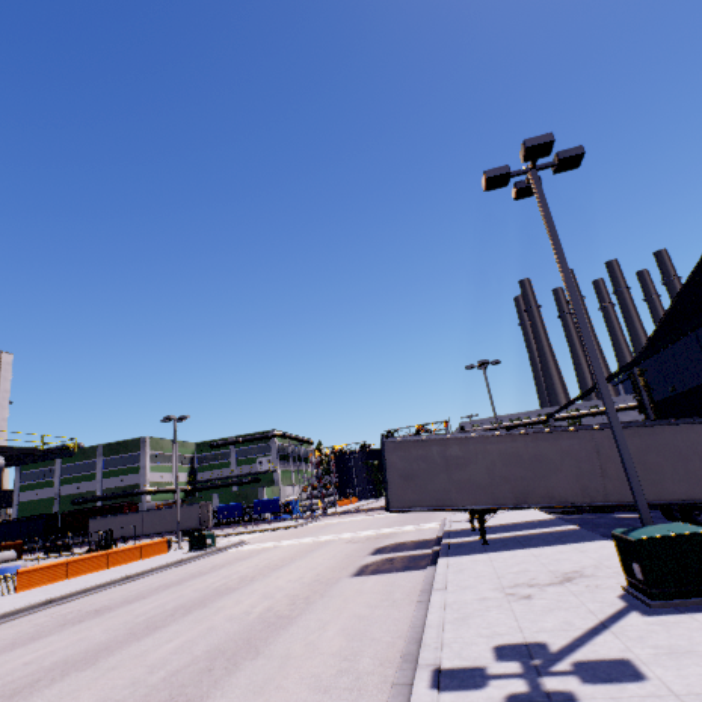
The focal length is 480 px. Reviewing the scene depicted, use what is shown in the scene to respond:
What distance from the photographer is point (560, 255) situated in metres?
12.0

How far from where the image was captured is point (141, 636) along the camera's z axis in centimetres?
1219

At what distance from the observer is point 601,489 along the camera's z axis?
17907mm

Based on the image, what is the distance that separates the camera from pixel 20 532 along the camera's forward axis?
70704 mm

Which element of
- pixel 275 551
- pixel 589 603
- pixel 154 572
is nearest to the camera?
pixel 589 603

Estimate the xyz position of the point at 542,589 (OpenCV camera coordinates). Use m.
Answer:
(4.00, 5.02, 10.80)

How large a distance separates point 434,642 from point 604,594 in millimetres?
3919

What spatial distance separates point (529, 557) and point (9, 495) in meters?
31.3

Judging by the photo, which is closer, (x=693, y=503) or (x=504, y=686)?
(x=504, y=686)

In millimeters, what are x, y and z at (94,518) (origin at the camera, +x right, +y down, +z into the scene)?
(-31509, 20415, 57965)

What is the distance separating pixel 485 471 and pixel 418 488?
2.56m

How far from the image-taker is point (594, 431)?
18391 mm

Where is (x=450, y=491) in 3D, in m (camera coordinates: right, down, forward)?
(3.67, 5.26, 18.81)

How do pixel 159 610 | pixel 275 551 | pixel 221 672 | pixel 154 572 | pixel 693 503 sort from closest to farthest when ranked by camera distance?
pixel 221 672 → pixel 159 610 → pixel 693 503 → pixel 154 572 → pixel 275 551

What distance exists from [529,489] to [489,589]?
7.71m

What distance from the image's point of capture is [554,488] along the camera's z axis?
59.6 ft

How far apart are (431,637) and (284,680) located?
2.49 meters

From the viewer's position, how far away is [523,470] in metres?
18.5

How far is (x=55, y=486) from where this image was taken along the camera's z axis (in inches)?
3025

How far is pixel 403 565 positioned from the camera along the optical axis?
58.8ft

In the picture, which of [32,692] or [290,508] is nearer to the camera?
[32,692]

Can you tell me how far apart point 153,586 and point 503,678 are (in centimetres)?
1867

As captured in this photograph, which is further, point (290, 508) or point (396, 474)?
point (290, 508)
